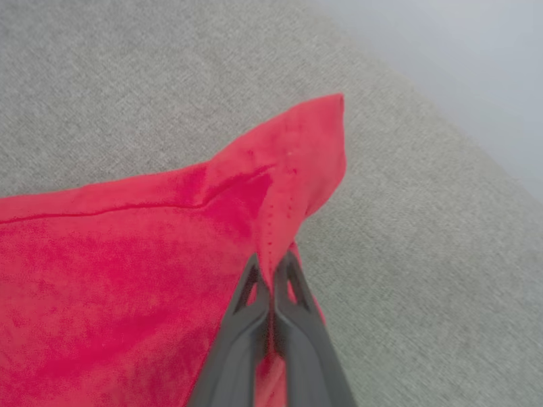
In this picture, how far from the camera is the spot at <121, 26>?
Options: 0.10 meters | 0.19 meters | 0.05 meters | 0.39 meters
0.19 meters
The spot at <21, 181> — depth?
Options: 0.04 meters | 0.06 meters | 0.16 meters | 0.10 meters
0.16 meters
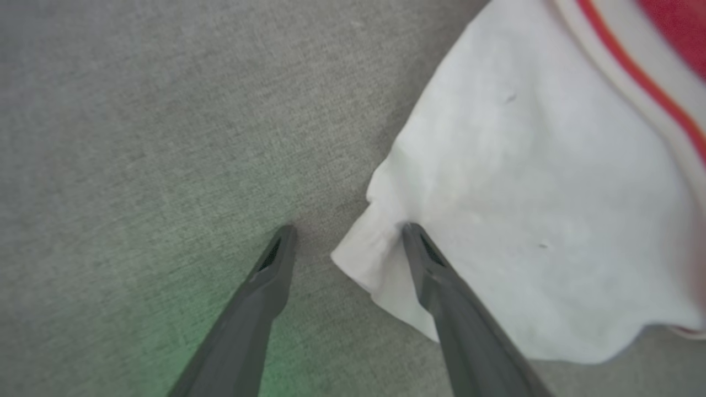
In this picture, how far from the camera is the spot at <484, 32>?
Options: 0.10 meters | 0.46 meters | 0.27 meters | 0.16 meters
0.10 meters
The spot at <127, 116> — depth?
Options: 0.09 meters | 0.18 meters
0.09 meters
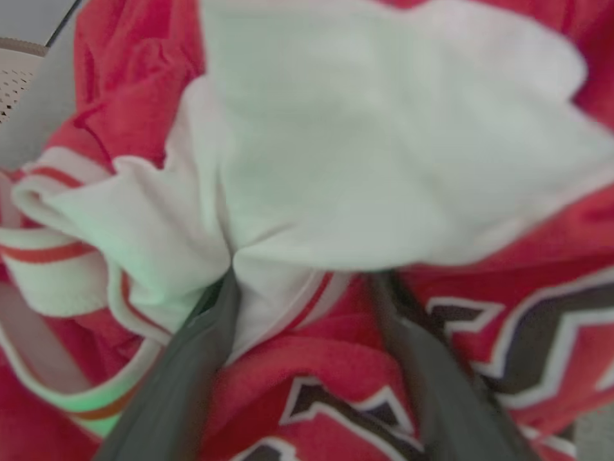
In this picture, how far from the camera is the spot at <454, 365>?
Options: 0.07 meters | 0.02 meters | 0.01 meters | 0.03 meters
0.07 meters
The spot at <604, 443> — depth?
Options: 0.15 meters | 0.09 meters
0.09 meters
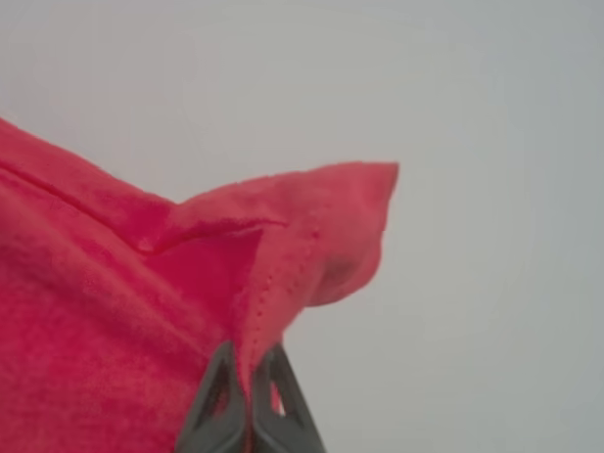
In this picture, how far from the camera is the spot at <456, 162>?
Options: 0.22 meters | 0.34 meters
0.34 meters
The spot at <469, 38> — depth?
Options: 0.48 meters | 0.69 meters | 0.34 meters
0.34 meters
